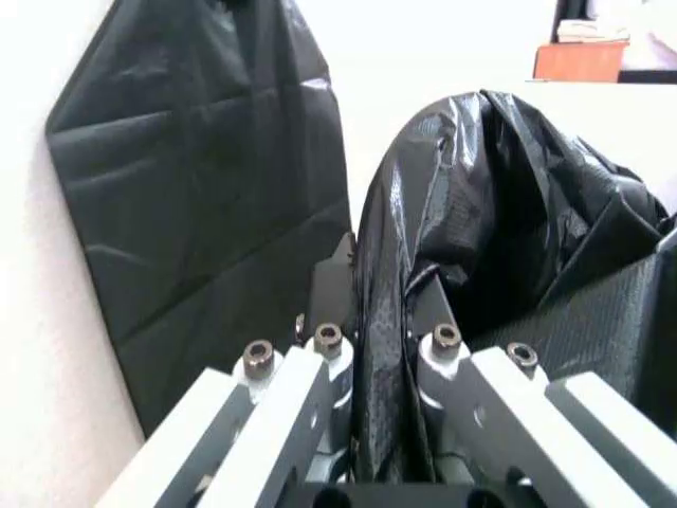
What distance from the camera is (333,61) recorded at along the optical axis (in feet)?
1.444

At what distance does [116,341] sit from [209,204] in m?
0.111

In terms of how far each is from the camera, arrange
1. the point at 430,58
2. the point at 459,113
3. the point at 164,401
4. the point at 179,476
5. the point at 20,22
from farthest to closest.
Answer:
1. the point at 430,58
2. the point at 164,401
3. the point at 20,22
4. the point at 459,113
5. the point at 179,476

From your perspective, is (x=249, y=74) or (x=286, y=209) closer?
(x=249, y=74)

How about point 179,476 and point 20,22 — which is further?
point 20,22

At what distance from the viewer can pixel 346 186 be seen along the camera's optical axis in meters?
0.465

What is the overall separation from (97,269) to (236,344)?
0.467ft

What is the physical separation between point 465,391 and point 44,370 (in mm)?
296

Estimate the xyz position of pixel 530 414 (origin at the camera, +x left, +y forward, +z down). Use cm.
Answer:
(-3.5, 6.3, 2.2)

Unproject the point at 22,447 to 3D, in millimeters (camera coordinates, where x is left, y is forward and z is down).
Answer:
(224, 243, 101)

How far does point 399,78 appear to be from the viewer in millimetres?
581

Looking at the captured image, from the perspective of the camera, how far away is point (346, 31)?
1.477ft

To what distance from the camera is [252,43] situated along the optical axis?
317 mm

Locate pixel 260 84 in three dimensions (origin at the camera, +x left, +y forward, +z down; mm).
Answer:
(74, 332, -126)

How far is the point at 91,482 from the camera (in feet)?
0.933

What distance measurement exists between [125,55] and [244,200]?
13.2cm

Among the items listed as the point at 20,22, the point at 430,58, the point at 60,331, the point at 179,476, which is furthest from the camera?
the point at 430,58

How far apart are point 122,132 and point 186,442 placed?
0.241 m

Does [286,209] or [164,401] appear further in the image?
[286,209]

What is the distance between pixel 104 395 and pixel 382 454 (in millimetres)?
284

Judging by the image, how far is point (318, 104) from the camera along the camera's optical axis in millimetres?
402

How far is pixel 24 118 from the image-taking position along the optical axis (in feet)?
0.710

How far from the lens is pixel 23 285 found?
22.9 cm
